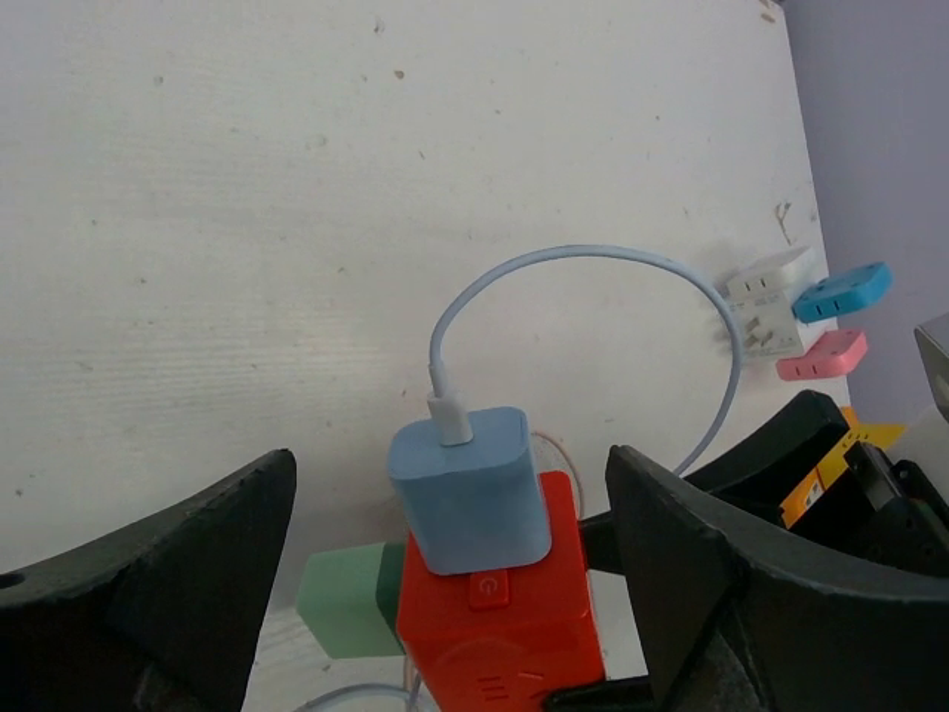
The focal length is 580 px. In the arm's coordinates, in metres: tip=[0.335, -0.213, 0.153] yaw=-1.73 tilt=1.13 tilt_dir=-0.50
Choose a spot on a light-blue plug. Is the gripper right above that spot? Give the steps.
Light-blue plug: pixel (472, 497)
Going straight down, the gripper lands at: (425, 456)
Gap right in the picture ≈ 0.012 m
Gap up in the picture ≈ -0.011 m
Picture right, in the arm's axes = (cos(yaw), sin(yaw)) = (cos(-1.73), sin(-1.73)) = (-0.159, -0.987)
Picture up, in the arm's axes = (-sin(yaw), cos(yaw)) = (0.987, -0.159)
Move = gap right · picture right + gap up · picture up = 0.012 · (-0.159, -0.987) + (-0.011) · (0.987, -0.159) = (-0.013, -0.010) m
New position = tip + move = (0.335, -0.213) + (-0.013, -0.010) = (0.322, -0.223) m
Distance to move = √((-0.013)² + (-0.010)²) = 0.016 m
Lined up (within 0.02 m)? 0.016 < 0.02, so yes
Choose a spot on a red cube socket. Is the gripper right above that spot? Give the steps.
Red cube socket: pixel (496, 638)
Going straight down, the gripper lands at: (425, 456)
Gap right in the picture ≈ 0.026 m
Gap up in the picture ≈ -0.052 m
Picture right, in the arm's axes = (cos(yaw), sin(yaw)) = (cos(-1.73), sin(-1.73)) = (-0.159, -0.987)
Picture up, in the arm's axes = (-sin(yaw), cos(yaw)) = (0.987, -0.159)
Move = gap right · picture right + gap up · picture up = 0.026 · (-0.159, -0.987) + (-0.052) · (0.987, -0.159) = (-0.055, -0.017) m
New position = tip + move = (0.335, -0.213) + (-0.055, -0.017) = (0.280, -0.230) m
Distance to move = √((-0.055)² + (-0.017)²) = 0.058 m
Lined up (within 0.02 m)? 0.058 ≥ 0.02, so no
